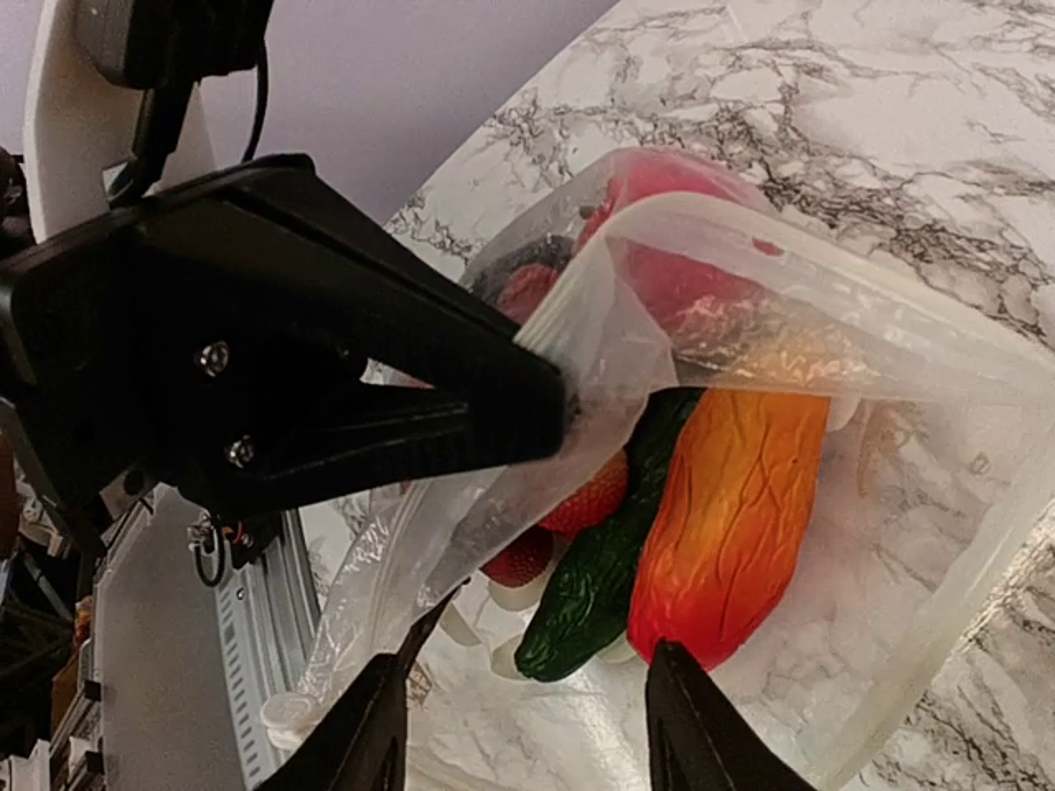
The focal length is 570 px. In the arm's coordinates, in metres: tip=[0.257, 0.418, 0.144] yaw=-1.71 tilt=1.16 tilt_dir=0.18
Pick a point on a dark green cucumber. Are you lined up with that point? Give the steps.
Dark green cucumber: at (584, 608)
Spot straight below the gripper: (732, 690)
Offset right in the image ≈ -0.031 m
Offset up in the image ≈ 0.031 m
Image right, in the arm's axes = (cos(yaw), sin(yaw)) = (cos(-1.71), sin(-1.71)) = (-0.139, -0.990)
Image up, in the arm's axes = (-sin(yaw), cos(yaw)) = (0.990, -0.139)
Move = offset right × image right + offset up × image up = -0.031 × (-0.139, -0.990) + 0.031 × (0.990, -0.139) = (0.035, 0.026) m
Goal = tip + move = (0.257, 0.418) + (0.035, 0.026) = (0.292, 0.444) m
Distance to move = √(0.035² + 0.026²) = 0.044 m
Lined up (within 0.02 m)? 0.044 ≥ 0.02, so no
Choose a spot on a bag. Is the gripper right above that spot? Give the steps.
Bag: at (881, 594)
Spot straight below the gripper: (732, 690)
Offset right in the image ≈ 0.063 m
Offset up in the image ≈ 0.022 m
Image right, in the arm's axes = (cos(yaw), sin(yaw)) = (cos(-1.71), sin(-1.71)) = (-0.139, -0.990)
Image up, in the arm's axes = (-sin(yaw), cos(yaw)) = (0.990, -0.139)
Move = offset right × image right + offset up × image up = 0.063 × (-0.139, -0.990) + 0.022 × (0.990, -0.139) = (0.013, -0.065) m
Goal = tip + move = (0.257, 0.418) + (0.013, -0.065) = (0.270, 0.353) m
Distance to move = √(0.013² + (-0.065)²) = 0.066 m
Lined up (within 0.02 m)? 0.066 ≥ 0.02, so no
